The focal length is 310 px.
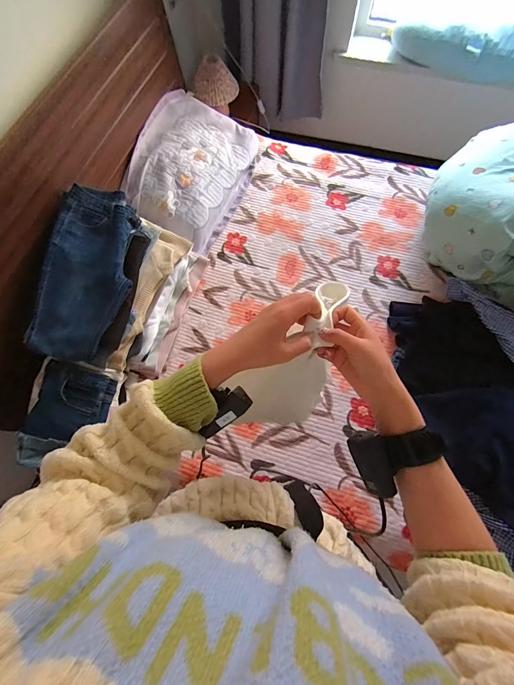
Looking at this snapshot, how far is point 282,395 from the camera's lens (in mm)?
541

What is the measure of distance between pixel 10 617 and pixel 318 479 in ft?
2.931

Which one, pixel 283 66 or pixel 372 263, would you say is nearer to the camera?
pixel 372 263

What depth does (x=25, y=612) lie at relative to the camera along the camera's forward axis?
0.159 metres

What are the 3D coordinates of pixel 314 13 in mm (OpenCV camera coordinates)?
(248, -1431, 1363)

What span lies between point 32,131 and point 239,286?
734 mm

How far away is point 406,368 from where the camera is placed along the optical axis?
110.0 cm

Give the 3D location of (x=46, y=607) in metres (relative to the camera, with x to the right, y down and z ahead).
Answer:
(-0.112, 0.141, 0.167)

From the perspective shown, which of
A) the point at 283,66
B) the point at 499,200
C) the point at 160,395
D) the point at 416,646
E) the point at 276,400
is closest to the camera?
the point at 416,646

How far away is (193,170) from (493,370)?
50.30 inches

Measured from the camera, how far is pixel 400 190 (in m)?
1.323

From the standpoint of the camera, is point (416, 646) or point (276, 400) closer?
point (416, 646)

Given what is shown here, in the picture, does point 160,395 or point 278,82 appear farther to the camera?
point 278,82

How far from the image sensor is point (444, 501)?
32.4 centimetres

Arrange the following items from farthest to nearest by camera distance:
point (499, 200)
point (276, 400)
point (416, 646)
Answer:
1. point (499, 200)
2. point (276, 400)
3. point (416, 646)

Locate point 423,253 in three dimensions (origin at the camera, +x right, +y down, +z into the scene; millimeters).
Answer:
(645, -343, 1214)

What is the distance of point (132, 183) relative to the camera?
1.190 metres

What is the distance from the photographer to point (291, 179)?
136.5cm

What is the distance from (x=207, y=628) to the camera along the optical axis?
0.634 feet

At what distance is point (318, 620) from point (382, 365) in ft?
0.796

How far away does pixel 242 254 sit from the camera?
4.091 ft

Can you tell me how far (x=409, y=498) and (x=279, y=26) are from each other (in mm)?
1904

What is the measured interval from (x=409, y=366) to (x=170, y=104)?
1.410 metres
